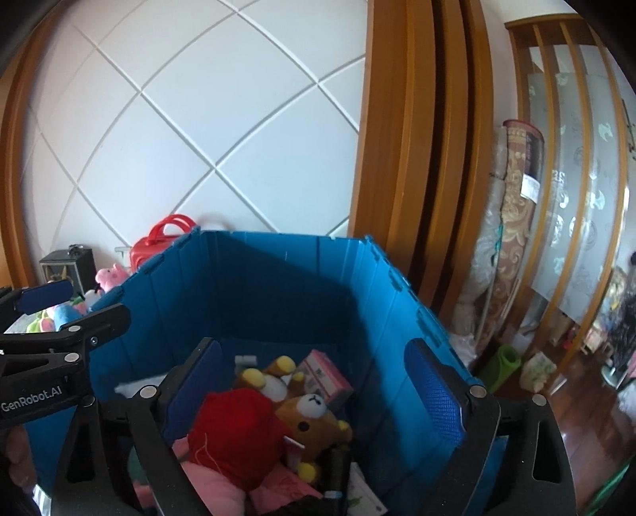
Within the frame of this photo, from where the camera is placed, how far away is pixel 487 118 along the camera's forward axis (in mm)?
566

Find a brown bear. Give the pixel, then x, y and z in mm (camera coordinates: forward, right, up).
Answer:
(314, 417), at (280, 2, -191)

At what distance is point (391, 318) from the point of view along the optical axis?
13.22 inches

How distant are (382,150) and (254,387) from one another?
2.161ft

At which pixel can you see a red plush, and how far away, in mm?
(239, 437), 181 mm

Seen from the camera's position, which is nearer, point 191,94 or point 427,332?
point 427,332

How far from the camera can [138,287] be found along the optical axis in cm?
28.0

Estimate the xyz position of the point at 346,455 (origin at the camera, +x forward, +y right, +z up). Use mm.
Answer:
(246, 43, -237)

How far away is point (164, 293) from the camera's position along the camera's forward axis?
13.78 inches

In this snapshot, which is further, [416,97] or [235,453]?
[416,97]

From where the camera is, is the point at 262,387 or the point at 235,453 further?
the point at 262,387

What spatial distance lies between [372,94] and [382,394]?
0.719 metres

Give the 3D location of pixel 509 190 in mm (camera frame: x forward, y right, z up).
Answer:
(714, 793, 326)

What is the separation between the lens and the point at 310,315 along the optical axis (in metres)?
0.600

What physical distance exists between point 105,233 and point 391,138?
3.357ft

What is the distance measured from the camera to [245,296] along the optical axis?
0.579m

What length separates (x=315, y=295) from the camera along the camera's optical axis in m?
0.584

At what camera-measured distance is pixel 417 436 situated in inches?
7.89

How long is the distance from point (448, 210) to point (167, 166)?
91.8cm

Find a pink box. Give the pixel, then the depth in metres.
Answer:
(326,377), 0.429 metres
